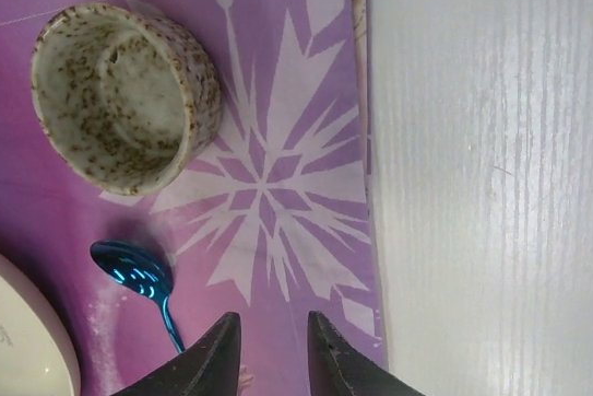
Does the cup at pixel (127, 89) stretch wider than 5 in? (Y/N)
N
